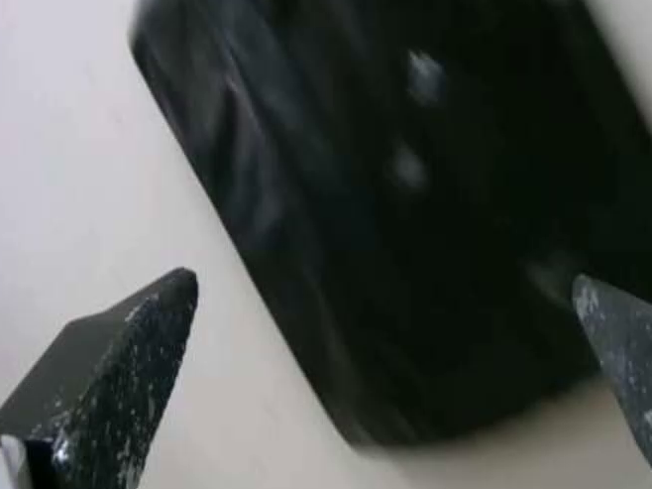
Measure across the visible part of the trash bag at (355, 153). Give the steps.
Physical span ~ 27.9 cm
Edge pixels: (223, 224), (595, 27)
Apparent span = sqrt((595 - 223)**2 + (224 - 27)**2) = 421 px
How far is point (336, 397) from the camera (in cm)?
41.4
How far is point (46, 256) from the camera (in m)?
0.566
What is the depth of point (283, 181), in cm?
34.2
